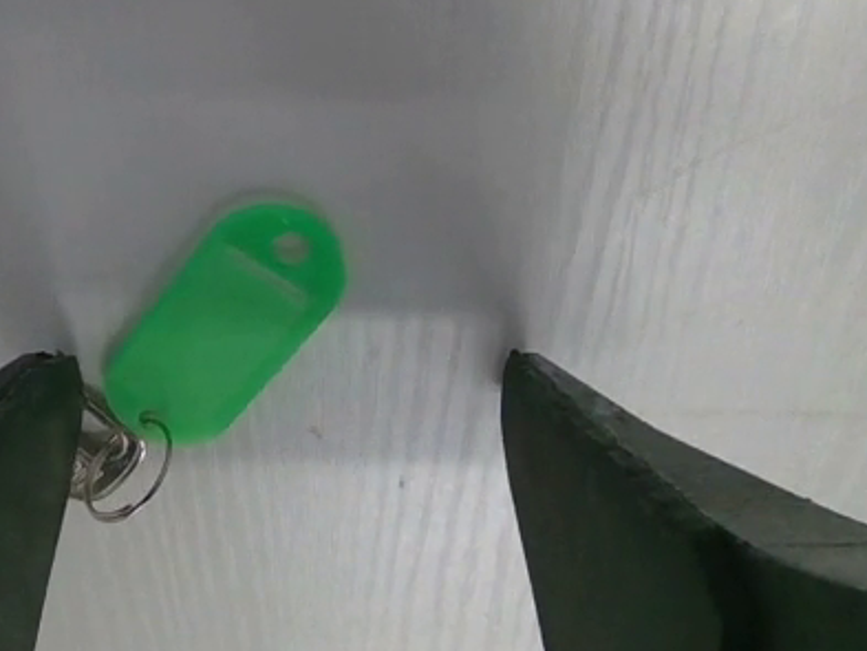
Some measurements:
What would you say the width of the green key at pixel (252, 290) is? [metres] 0.022 m
